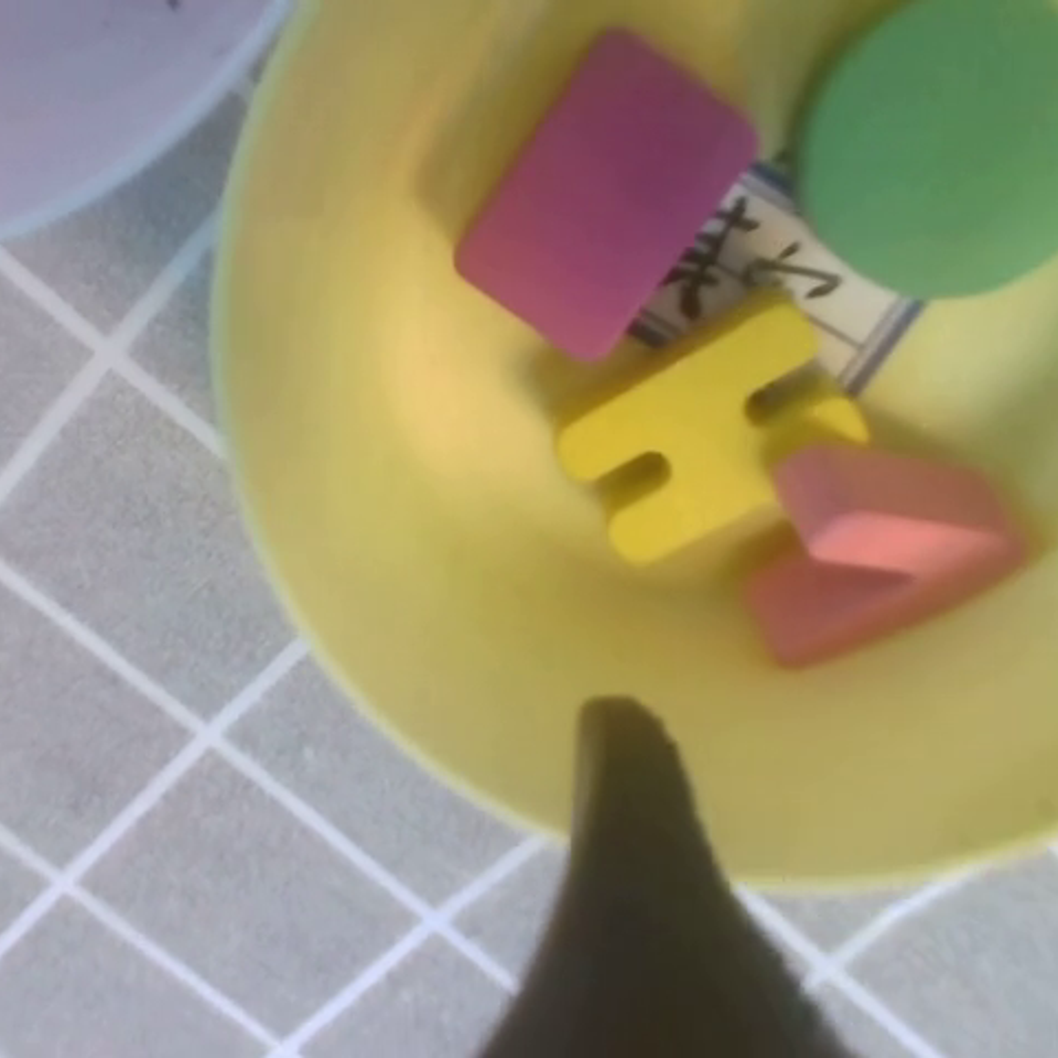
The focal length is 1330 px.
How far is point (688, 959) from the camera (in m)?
0.073
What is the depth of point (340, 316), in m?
0.163
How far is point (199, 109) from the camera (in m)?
0.125
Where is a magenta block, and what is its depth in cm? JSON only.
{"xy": [605, 186], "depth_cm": 15.7}
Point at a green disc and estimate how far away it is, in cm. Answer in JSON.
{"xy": [946, 144], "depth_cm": 15.2}
